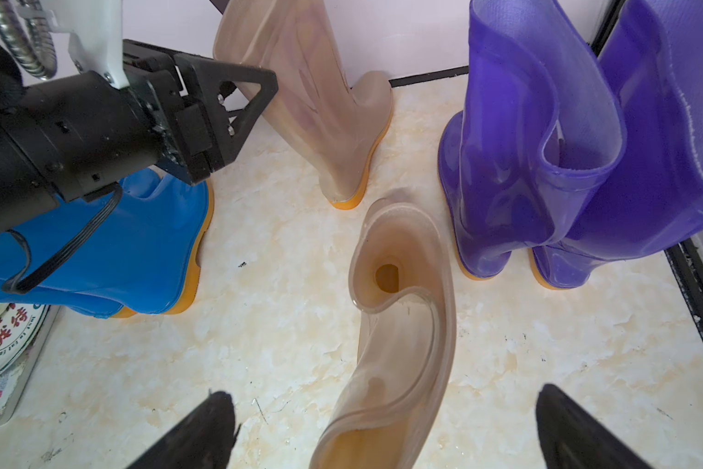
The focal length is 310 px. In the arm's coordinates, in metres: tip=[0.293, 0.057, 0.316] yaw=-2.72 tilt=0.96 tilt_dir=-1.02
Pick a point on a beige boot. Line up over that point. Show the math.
Beige boot: at (330, 119)
Where the gripper would land: (433, 404)
Error right in the image ≈ -0.096 m
Error up in the image ≈ 0.280 m
Image right, in the arm's axes = (cos(yaw), sin(yaw)) = (cos(-2.72), sin(-2.72)) = (-0.912, -0.409)
Image up, in the arm's axes = (-sin(yaw), cos(yaw)) = (0.409, -0.912)
Move = error right · image right + error up · image up = -0.096 · (-0.912, -0.409) + 0.280 · (0.409, -0.912) = (0.202, -0.216) m
New position = tip + move = (0.293, 0.057) + (0.202, -0.216) = (0.495, -0.159) m
Distance to move = √(0.202² + (-0.216)²) = 0.296 m
Lined up before moving (within 0.02 m)? 0.296 ≥ 0.02, so no
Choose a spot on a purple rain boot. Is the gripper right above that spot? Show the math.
Purple rain boot: at (517, 178)
Where the gripper would land: (433, 404)
Error right in the image ≈ 0.085 m
Error up in the image ≈ 0.150 m
Image right, in the arm's axes = (cos(yaw), sin(yaw)) = (cos(-2.72), sin(-2.72)) = (-0.912, -0.409)
Image up, in the arm's axes = (-sin(yaw), cos(yaw)) = (0.409, -0.912)
Move = error right · image right + error up · image up = 0.085 · (-0.912, -0.409) + 0.150 · (0.409, -0.912) = (-0.016, -0.172) m
New position = tip + move = (0.293, 0.057) + (-0.016, -0.172) = (0.277, -0.115) m
Distance to move = √((-0.016)² + (-0.172)²) = 0.173 m
Lined up (within 0.02 m)? 0.173 ≥ 0.02, so no
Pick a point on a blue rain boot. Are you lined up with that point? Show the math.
Blue rain boot: at (134, 270)
Where the gripper would land: (433, 404)
Error right in the image ≈ -0.351 m
Error up in the image ≈ 0.133 m
Image right, in the arm's axes = (cos(yaw), sin(yaw)) = (cos(-2.72), sin(-2.72)) = (-0.912, -0.409)
Image up, in the arm's axes = (-sin(yaw), cos(yaw)) = (0.409, -0.912)
Move = error right · image right + error up · image up = -0.351 · (-0.912, -0.409) + 0.133 · (0.409, -0.912) = (0.375, 0.022) m
New position = tip + move = (0.293, 0.057) + (0.375, 0.022) = (0.668, 0.079) m
Distance to move = √(0.375² + 0.022²) = 0.376 m
Lined up (within 0.02 m)? 0.376 ≥ 0.02, so no
